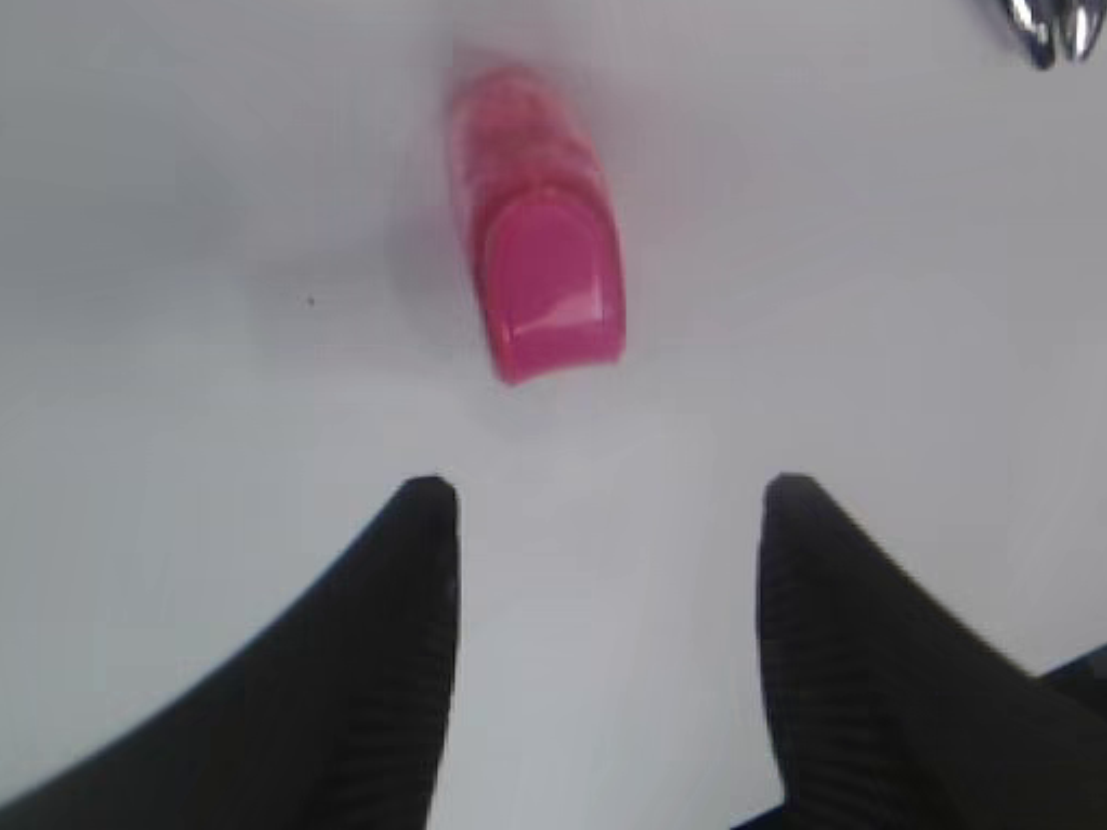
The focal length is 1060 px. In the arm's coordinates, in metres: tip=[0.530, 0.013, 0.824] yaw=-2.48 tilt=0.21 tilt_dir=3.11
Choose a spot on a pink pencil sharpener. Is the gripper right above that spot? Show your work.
Pink pencil sharpener: at (538, 256)
Where the gripper would land: (549, 294)
Offset right in the image ≈ -0.005 m
Offset up in the image ≈ 0.026 m
Image right, in the arm's axes = (cos(yaw), sin(yaw)) = (cos(-2.48), sin(-2.48)) = (-0.789, -0.614)
Image up, in the arm's axes = (-sin(yaw), cos(yaw)) = (0.614, -0.789)
Move = offset right * image right + offset up * image up = -0.005 * (-0.789, -0.614) + 0.026 * (0.614, -0.789) = (0.020, -0.017) m
Goal = tip + move = (0.530, 0.013) + (0.020, -0.017) = (0.550, -0.004) m
Length of the move = sqrt(0.020^2 + (-0.017)^2) = 0.026 m
Lined up (within 0.02 m)? 0.026 >= 0.02, so no
